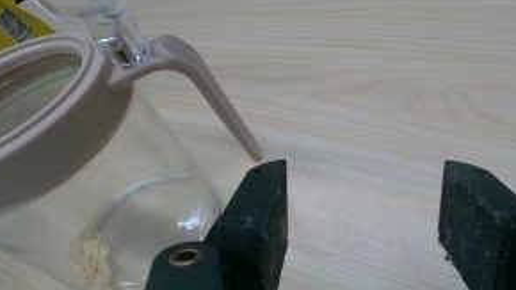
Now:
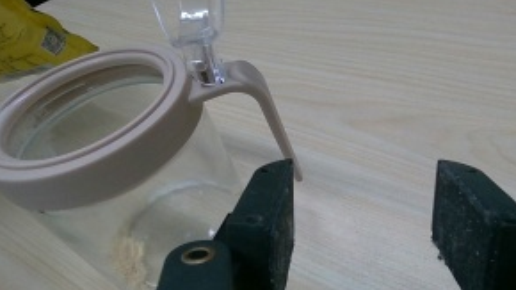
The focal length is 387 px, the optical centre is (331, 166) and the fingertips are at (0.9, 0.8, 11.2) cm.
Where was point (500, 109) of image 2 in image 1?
[474, 63]
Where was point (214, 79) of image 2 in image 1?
[134, 58]
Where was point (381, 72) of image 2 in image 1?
[348, 39]
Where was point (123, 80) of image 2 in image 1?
[54, 74]
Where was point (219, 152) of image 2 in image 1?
[166, 138]
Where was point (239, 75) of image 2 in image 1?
[163, 51]
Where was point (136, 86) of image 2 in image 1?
[67, 78]
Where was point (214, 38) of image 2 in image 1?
[125, 11]
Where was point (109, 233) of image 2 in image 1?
[67, 236]
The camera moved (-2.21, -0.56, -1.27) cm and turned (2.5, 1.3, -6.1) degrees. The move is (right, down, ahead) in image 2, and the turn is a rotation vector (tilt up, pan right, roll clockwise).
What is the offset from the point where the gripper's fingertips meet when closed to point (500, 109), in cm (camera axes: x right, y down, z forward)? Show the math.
Match in image 1: (474, 63)
Lens distortion: small
With the camera's turn undone = (474, 63) rotated by (-2.5, -1.3, 6.1) degrees = (472, 97)
Disparity in x = 472 - 500 = -28 px
Pixels from centre = 472 - 331 = 141 px
Depth = (focal length × move right - pixels from centre × move ahead) / disparity = (387 × (-2.21) - 141 × (-1.27)) / (-28) = (-855.27 - (-179.07)) / (-28) = -676.2 / (-28) = 24.2 cm
Right of the camera = (x - centre x) × depth / focal length = (500 - 331) × 24.2 / 387 = 10.6 cm
Down from the camera = (y - centre y) × depth / focal length = (109 - 166) × 24.2 / 387 = -3.6 cm
Offset = (right, down, depth) - fingertips = (10.6, -3.6, 24.2) - (0.9, 0.8, 11.2) = (9.7, -4.4, 13.0) cm
Between the fingers? no
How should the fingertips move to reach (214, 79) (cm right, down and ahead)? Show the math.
Match in image 1: (134, 58)
Lens distortion: small
With the camera's turn undone = (134, 58) rotated by (-2.5, -1.3, 6.1) degrees = (137, 54)
Disparity in x = 137 - 214 = -77 px
Pixels from centre = 137 - 331 = -194 px
Depth = (focal length × move right - pixels from centre × move ahead) / disparity = (387 × (-2.21) - (-194) × (-1.27)) / (-77) = (-855.27 - 246.38) / (-77) = -1101.65 / (-77) = 14.3 cm
Right of the camera = (x - centre x) × depth / focal length = (214 - 331) × 14.3 / 387 = -4.3 cm
Down from the camera = (y - centre y) × depth / focal length = (79 - 166) × 14.3 / 387 = -3.2 cm
Offset = (right, down, depth) - fingertips = (-4.3, -3.2, 14.3) - (0.9, 0.8, 11.2) = (-5.2, -4.0, 3.1) cm
Between the fingers? no
